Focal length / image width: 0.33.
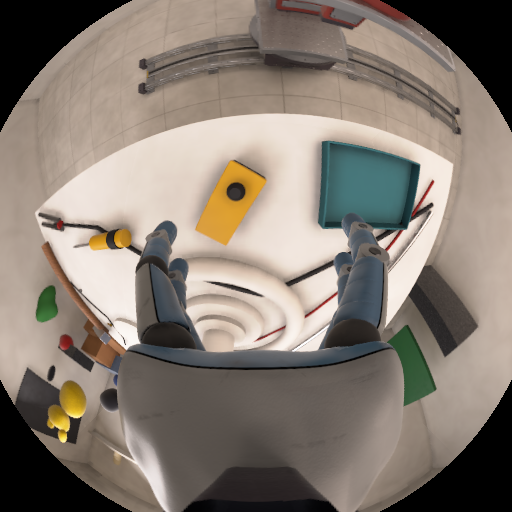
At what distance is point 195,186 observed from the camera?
0.27 meters

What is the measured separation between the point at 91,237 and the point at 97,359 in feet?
6.69

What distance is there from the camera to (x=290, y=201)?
282mm

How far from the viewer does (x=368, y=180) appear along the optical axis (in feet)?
0.81

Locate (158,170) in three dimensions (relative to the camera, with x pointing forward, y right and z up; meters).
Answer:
(0.245, -0.174, 0.153)

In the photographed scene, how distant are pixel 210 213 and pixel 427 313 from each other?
1857mm

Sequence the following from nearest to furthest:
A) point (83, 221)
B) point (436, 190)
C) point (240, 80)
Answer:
point (436, 190)
point (83, 221)
point (240, 80)

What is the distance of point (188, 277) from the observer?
333 mm

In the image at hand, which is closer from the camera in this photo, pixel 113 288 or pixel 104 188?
pixel 104 188

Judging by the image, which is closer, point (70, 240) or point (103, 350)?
point (70, 240)

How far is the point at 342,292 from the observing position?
104mm

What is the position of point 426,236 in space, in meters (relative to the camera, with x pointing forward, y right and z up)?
(0.305, 0.475, 0.054)

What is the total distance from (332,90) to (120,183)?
1138mm

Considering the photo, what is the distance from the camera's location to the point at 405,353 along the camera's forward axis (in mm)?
1015

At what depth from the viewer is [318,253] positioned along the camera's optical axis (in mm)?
341

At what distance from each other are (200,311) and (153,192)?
308mm

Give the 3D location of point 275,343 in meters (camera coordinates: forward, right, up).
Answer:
(0.520, 0.065, -0.293)

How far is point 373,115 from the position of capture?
2.079 ft

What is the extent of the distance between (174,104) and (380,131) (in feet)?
3.51

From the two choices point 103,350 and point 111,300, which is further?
point 103,350

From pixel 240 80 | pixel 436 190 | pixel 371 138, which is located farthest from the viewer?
pixel 240 80

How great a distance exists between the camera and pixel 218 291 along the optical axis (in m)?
0.41

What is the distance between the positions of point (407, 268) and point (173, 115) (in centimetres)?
131.4
